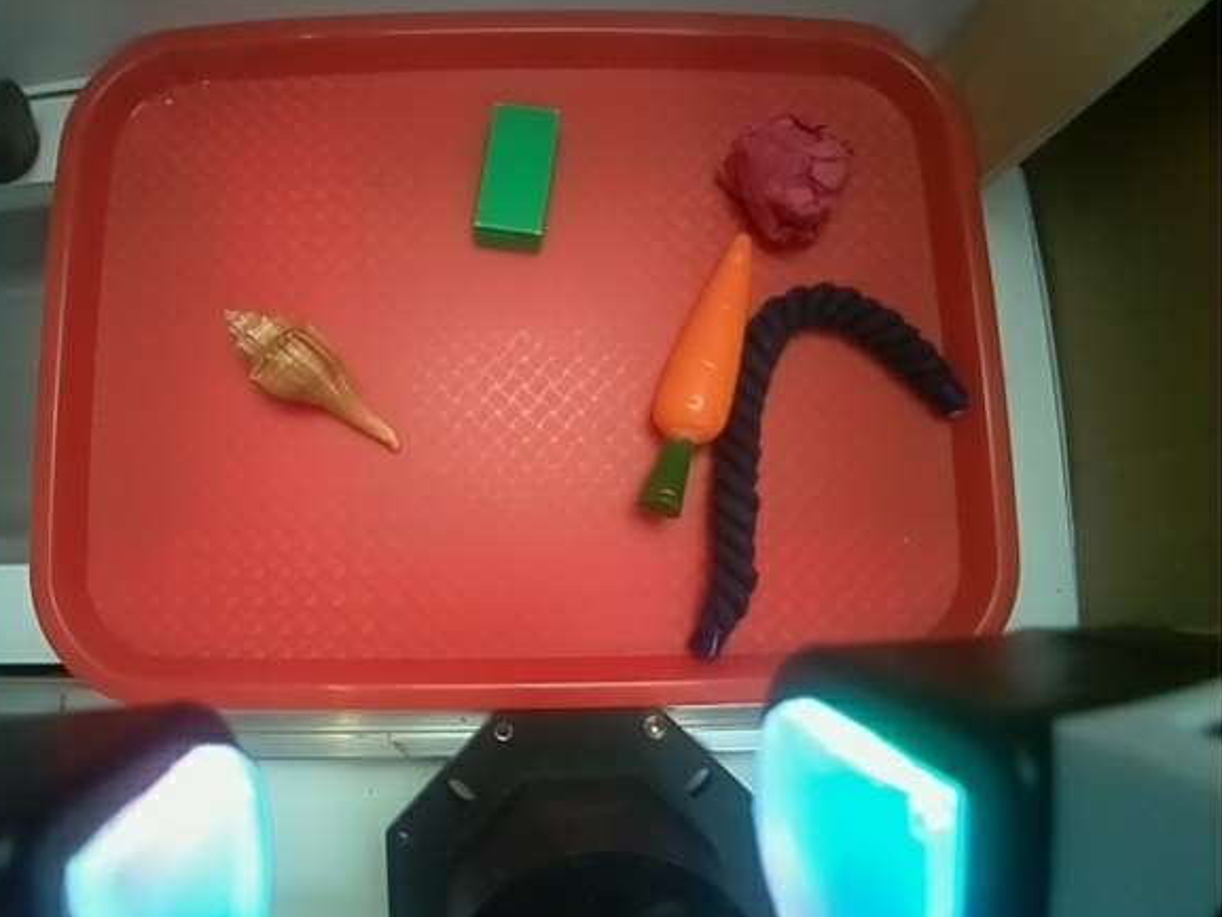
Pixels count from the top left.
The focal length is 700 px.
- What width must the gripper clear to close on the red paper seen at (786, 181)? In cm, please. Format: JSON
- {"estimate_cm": 4.9}
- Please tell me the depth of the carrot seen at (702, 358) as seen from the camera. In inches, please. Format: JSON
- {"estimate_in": 11.1}
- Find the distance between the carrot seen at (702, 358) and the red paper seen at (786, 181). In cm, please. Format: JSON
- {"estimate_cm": 7.9}
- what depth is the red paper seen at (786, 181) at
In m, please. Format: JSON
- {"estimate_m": 0.274}
